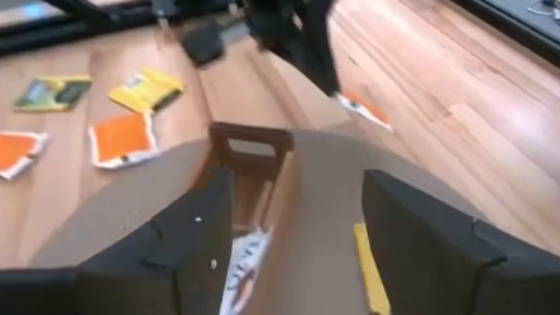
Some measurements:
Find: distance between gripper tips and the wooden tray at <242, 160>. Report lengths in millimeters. 239 millimeters
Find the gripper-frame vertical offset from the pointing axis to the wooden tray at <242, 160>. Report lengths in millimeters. down by 100 millimeters
